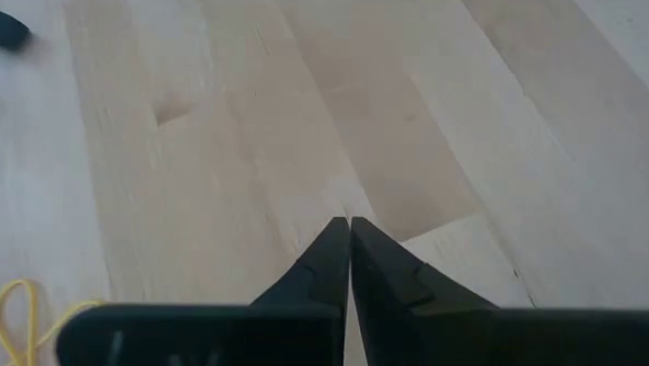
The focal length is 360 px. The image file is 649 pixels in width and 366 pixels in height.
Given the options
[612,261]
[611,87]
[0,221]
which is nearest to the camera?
[612,261]

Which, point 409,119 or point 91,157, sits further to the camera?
point 91,157

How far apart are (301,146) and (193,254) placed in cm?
7.8

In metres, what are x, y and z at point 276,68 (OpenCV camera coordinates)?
(-0.028, -0.066, 0.203)

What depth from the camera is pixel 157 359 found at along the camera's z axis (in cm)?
3.4

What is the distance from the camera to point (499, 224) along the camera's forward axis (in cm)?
16.0

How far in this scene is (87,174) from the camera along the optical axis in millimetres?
200

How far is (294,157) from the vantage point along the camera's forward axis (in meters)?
0.184

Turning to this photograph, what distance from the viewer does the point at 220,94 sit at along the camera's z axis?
203 millimetres

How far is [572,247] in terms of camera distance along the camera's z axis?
153 mm

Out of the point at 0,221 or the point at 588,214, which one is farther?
the point at 0,221

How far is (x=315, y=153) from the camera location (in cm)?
18.3

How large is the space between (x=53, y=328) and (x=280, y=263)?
0.123m

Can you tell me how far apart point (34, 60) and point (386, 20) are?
23.7cm

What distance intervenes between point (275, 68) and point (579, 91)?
6.12 inches

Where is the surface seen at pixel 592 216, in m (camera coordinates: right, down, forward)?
(0.115, 0.014, 0.155)

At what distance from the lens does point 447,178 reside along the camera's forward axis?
6.67 inches

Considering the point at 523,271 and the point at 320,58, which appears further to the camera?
the point at 320,58

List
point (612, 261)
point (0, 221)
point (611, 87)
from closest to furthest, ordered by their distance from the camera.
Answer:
1. point (612, 261)
2. point (611, 87)
3. point (0, 221)

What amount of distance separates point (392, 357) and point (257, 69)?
17.4cm

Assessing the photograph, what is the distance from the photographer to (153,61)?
218 millimetres

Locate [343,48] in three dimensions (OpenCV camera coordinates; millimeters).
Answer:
(10, -76, 200)
